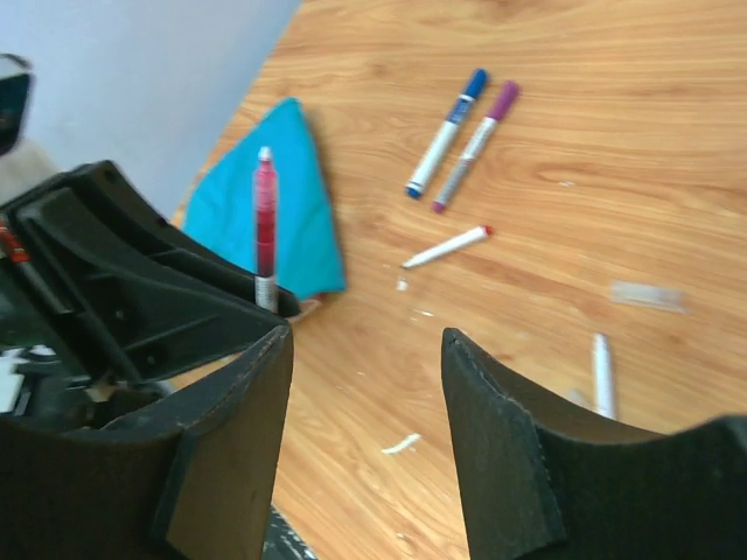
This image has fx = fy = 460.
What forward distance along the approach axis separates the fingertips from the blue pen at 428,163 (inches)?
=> 11.1 in in the pointing direction.
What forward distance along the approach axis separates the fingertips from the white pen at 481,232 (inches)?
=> 7.4 in in the pointing direction.
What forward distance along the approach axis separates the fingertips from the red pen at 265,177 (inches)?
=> 2.7 in in the pointing direction.
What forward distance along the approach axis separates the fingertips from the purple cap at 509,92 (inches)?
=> 12.5 in in the pointing direction.
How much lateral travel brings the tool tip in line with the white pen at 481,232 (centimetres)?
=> 9.8 cm to the right, approximately.
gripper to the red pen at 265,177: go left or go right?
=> Left, as far as I can tell.
